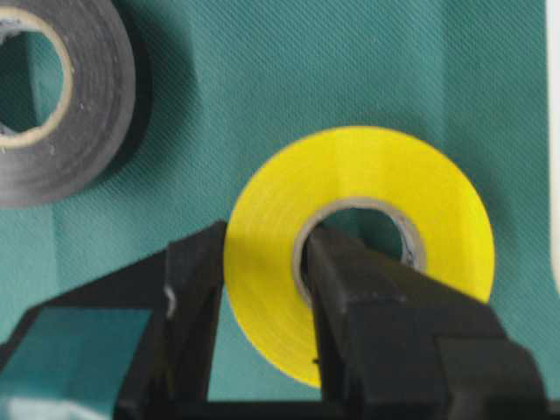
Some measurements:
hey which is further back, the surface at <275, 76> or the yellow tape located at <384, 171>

surface at <275, 76>

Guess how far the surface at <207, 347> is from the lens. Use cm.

12.8

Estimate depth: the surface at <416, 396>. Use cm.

7.8

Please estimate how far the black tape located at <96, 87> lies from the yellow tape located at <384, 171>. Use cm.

7.9

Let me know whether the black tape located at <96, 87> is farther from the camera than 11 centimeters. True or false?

True

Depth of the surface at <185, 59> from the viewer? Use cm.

16.8

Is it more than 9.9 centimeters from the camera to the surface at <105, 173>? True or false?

True

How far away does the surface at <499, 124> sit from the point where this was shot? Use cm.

16.7

